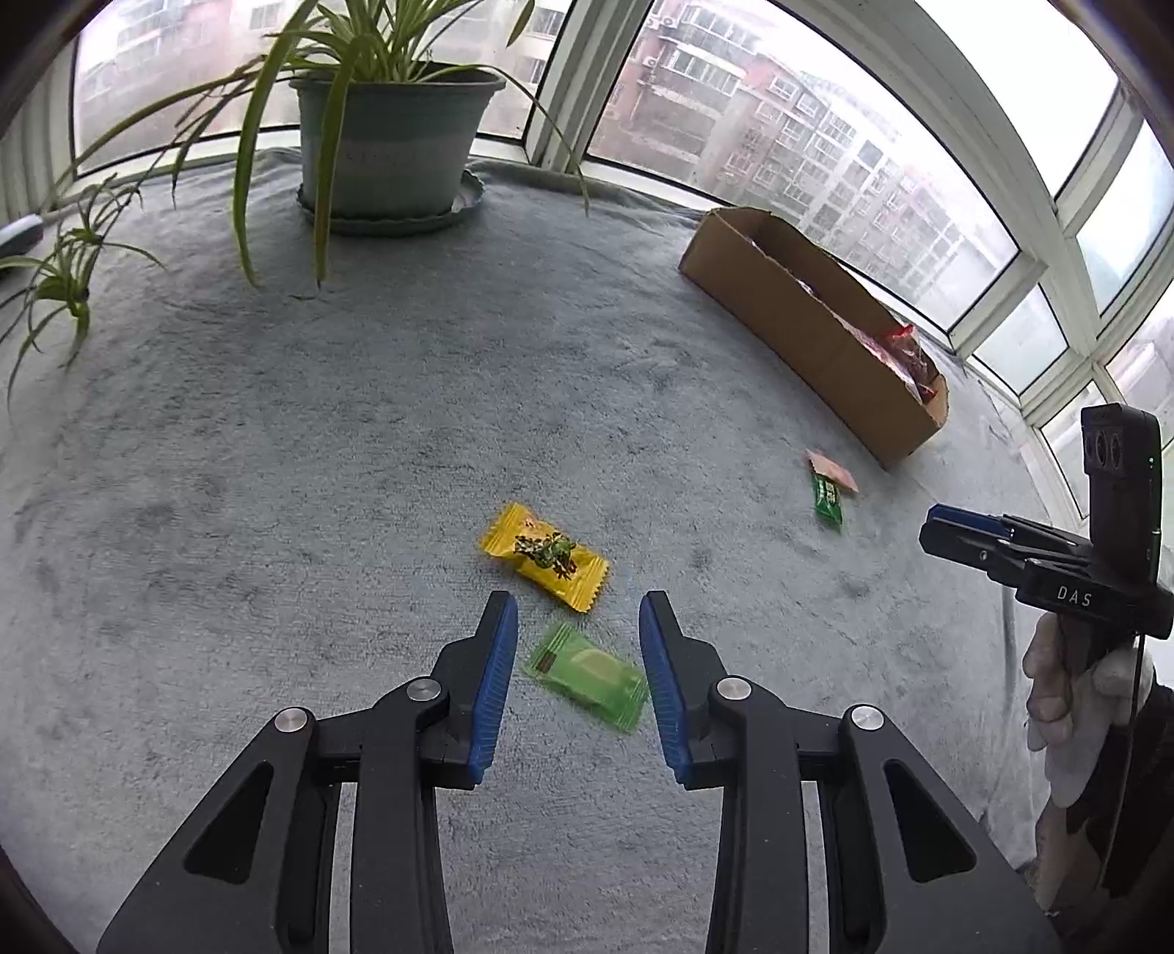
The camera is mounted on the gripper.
Picture-wise, does getting the pale green packet to the grey-green pot @ (405, 144) require moving it down or up? Answer: Up.
Which way sideways should the grey-green pot @ (405, 144) move so that it sits halfway across the photo horizontally? Answer: Right.
The yellow candy won't move. To reach it, does the grey-green pot @ (405, 144) go up or down in the image? Answer: Down.
